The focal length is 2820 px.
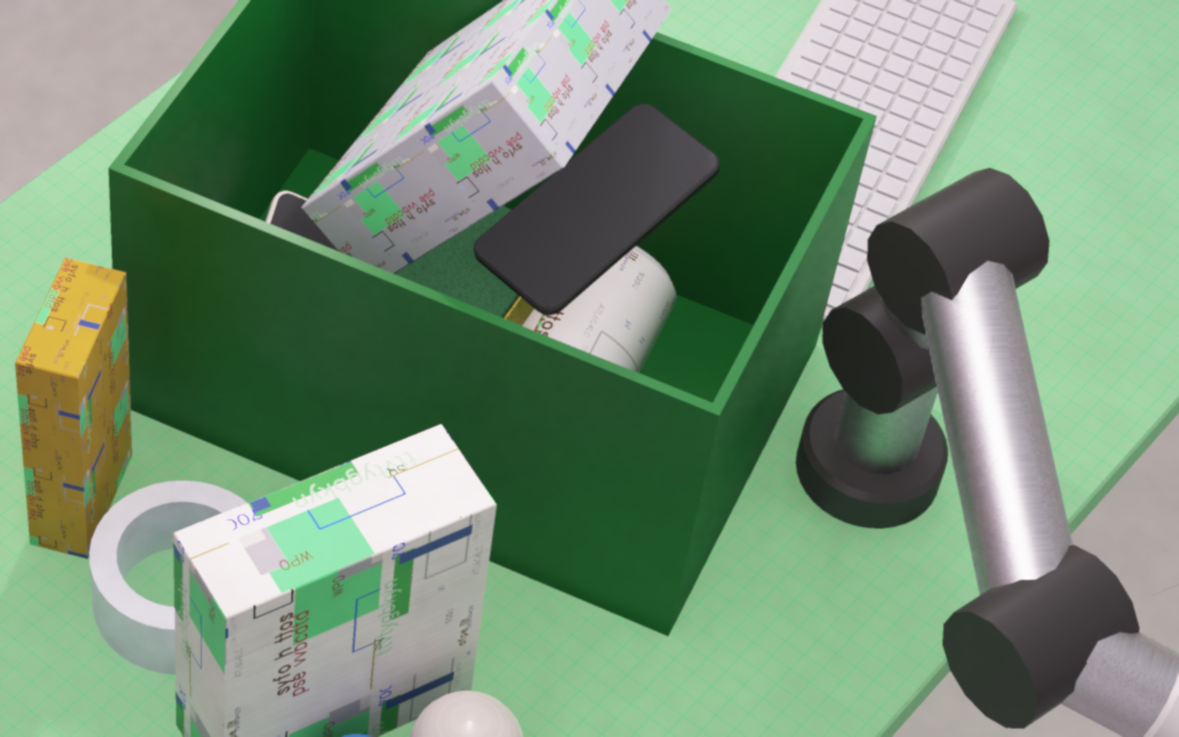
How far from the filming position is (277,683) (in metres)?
1.543

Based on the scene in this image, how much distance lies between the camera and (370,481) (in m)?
1.529

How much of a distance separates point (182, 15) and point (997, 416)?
5.858 feet

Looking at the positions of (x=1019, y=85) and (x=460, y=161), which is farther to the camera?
(x=1019, y=85)

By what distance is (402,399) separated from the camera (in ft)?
5.441

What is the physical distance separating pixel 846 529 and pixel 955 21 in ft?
1.523

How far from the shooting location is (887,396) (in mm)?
1683

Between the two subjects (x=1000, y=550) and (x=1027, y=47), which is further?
(x=1027, y=47)

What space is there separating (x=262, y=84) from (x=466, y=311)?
0.974 feet

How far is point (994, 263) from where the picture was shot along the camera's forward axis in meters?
1.598

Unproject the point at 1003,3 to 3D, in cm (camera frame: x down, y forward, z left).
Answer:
(-27.0, 208.4, -30.6)

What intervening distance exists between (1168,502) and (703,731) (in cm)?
129.2

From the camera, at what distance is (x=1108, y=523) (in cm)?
283.5

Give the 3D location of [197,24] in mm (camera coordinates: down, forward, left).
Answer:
(-383, 3139, 436)

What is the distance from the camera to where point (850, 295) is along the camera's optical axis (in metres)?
1.890

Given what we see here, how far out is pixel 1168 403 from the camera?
187.9 cm

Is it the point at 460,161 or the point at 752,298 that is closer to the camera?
the point at 460,161

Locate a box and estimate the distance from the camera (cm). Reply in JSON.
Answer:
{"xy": [480, 123], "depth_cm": 156.4}
